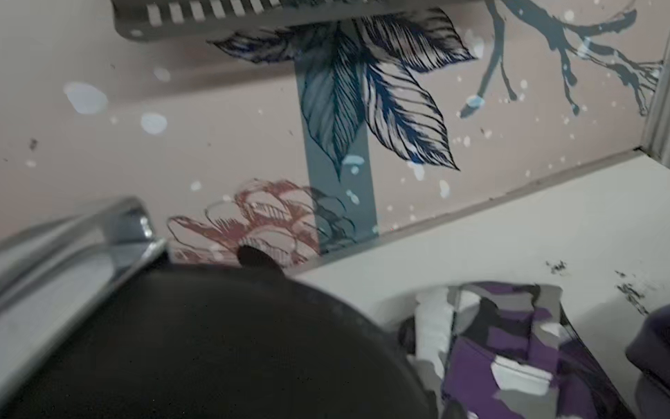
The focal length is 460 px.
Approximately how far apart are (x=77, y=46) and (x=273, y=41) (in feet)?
0.578

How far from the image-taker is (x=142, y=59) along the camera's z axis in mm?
491

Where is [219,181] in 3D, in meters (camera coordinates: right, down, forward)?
(-0.128, -0.034, 0.584)

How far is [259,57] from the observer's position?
1.724 feet

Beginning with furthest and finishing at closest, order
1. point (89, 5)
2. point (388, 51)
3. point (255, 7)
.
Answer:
1. point (388, 51)
2. point (89, 5)
3. point (255, 7)

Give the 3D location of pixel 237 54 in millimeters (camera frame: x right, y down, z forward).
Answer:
(-100, -158, 516)

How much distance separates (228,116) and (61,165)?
6.32 inches

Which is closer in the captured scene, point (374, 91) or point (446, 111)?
point (374, 91)

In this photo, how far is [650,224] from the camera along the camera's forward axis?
2.035 feet

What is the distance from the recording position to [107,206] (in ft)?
0.319

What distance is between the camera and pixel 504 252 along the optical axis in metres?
0.613

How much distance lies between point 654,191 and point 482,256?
333 millimetres

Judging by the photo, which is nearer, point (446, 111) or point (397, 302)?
point (397, 302)

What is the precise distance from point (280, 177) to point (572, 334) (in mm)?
386

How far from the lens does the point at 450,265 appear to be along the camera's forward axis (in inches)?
23.90

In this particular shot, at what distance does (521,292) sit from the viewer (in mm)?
466

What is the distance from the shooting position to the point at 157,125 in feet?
1.741

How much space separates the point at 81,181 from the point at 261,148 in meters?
0.178

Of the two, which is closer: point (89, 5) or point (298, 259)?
point (89, 5)

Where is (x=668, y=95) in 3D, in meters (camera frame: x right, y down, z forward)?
(0.605, -0.190, 0.735)

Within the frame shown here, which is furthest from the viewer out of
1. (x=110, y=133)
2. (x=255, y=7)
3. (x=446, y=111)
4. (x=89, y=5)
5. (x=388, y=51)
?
(x=446, y=111)

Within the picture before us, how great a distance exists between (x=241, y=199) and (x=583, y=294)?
43.4cm

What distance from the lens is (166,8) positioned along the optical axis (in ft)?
1.103
